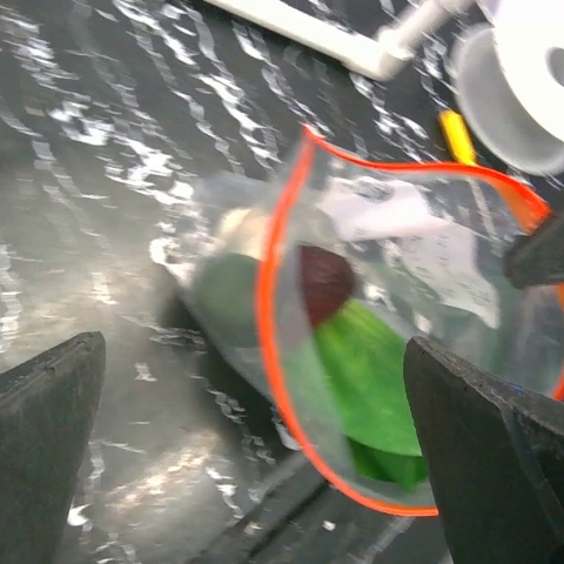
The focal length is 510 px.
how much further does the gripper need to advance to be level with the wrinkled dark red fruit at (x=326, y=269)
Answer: ~10.9 centimeters
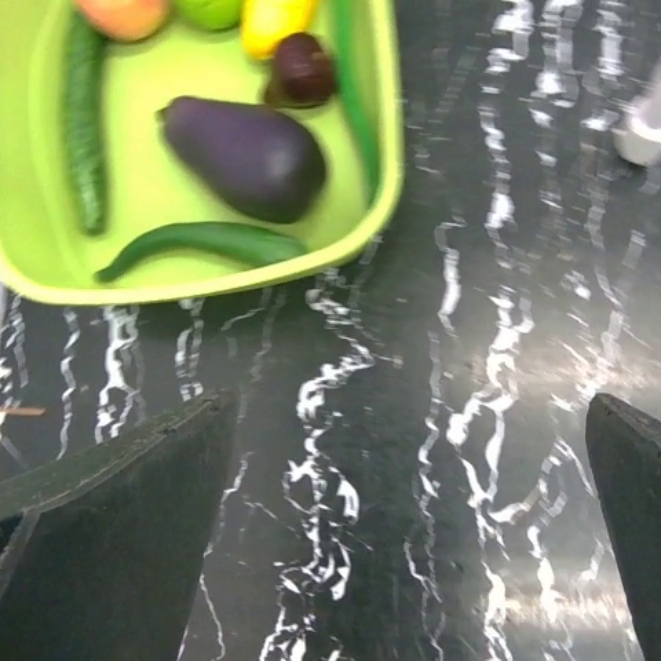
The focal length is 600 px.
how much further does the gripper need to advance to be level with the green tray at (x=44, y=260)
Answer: ~22.0 centimeters
